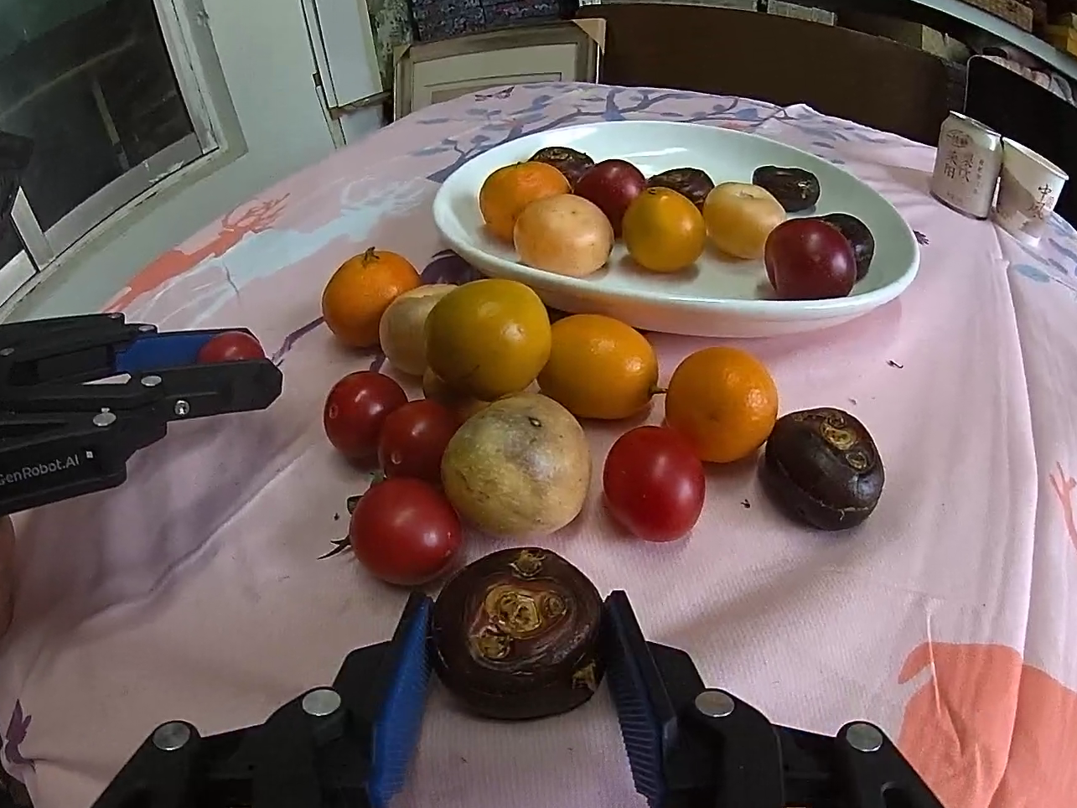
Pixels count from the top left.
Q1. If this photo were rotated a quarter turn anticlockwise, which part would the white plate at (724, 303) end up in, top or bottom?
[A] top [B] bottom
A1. A

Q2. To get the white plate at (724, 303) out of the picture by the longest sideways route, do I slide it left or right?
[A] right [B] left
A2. B

